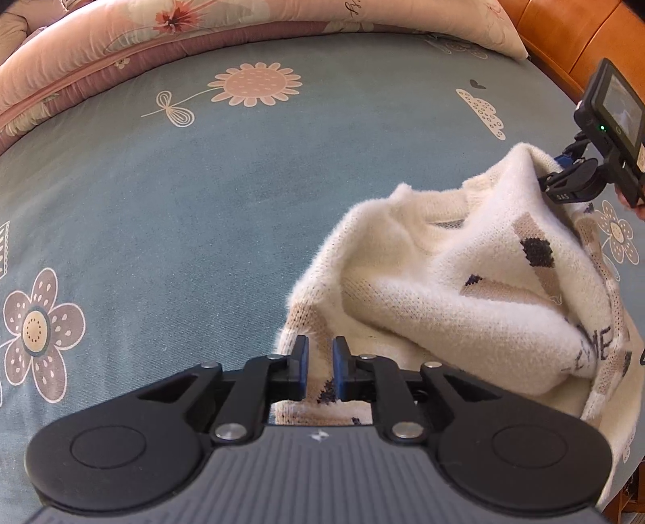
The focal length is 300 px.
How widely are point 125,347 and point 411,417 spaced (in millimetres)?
279

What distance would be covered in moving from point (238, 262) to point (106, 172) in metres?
0.250

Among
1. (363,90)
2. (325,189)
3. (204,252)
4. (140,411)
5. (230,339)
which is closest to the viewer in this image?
(140,411)

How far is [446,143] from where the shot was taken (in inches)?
14.72

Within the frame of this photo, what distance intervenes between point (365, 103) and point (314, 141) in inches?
4.83

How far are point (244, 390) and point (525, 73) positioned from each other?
954mm

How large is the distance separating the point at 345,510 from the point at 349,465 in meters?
0.012

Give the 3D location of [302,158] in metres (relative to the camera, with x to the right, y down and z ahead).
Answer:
(-0.020, -0.135, 0.340)

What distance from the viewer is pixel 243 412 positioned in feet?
0.221

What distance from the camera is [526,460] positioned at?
0.043 m

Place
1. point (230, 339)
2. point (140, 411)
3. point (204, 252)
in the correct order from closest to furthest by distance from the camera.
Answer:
point (140, 411) < point (230, 339) < point (204, 252)

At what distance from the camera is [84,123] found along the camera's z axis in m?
0.364

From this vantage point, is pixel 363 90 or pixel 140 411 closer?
pixel 140 411

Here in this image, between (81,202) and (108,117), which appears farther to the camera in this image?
(108,117)

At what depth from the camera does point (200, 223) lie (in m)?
0.296

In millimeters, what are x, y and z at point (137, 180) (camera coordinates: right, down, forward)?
(-227, -114, 314)

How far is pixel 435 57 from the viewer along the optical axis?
49.3 cm

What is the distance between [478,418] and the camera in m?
0.060

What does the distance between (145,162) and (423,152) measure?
0.367 meters

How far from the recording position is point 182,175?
32.0 centimetres

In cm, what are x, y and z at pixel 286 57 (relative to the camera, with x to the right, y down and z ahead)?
(-5.9, -38.9, 44.1)

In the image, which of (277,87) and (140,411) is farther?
(277,87)

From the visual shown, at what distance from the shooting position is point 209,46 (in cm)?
43.1
